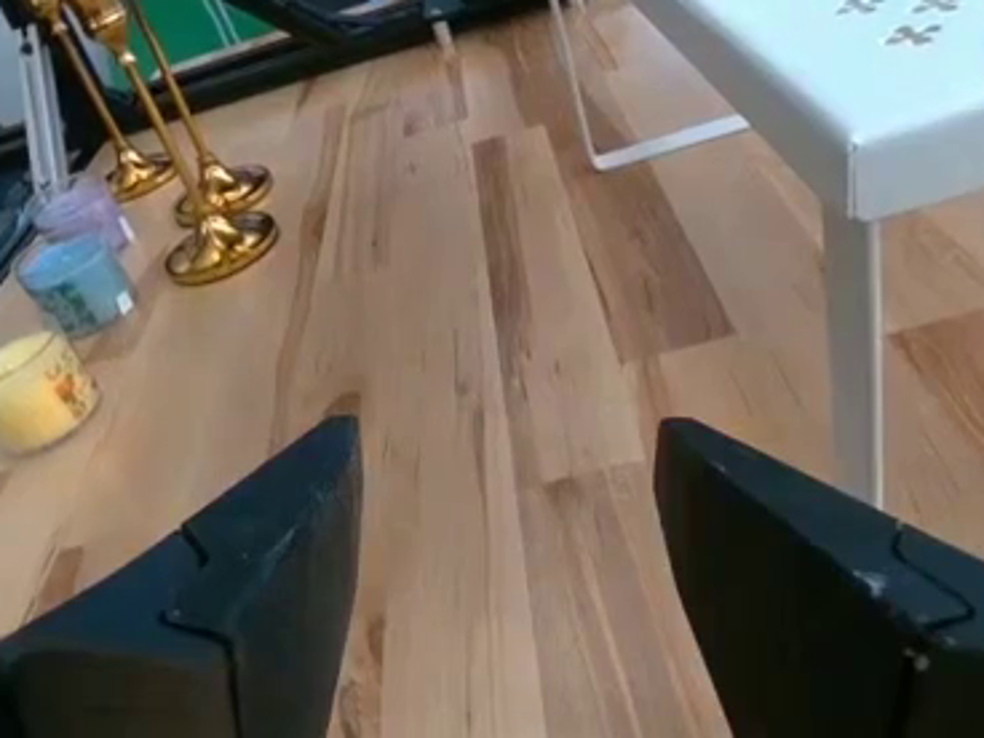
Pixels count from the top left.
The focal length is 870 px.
Measure the sideways offset of the white perforated metal stand seen at (605, 161) from the jaws. Give it in centimeters. Round it. Answer: right by 7
Measure the sideways offset of the tall candle stick holder seen at (231, 236) from the jaws. Give it in centimeters. Round it. Answer: left by 13
Measure the sideways offset of the blue candle from the jaws. Give it in centimeters. Round it. Answer: left by 21
In gripper-forward terms, how far away is the blue candle from the tips? Give it in centimeters. Round it. Just the number. Answer: 33
Would a 70 centimeters advance of the TCP along its approach vector fall short of the tall candle stick holder seen at (231, 236)? Answer: no
how far in front of the tool tip is the white perforated metal stand seen at (605, 161), along the approach
Give it in centimeters. Round it. Just the number. Answer: 35
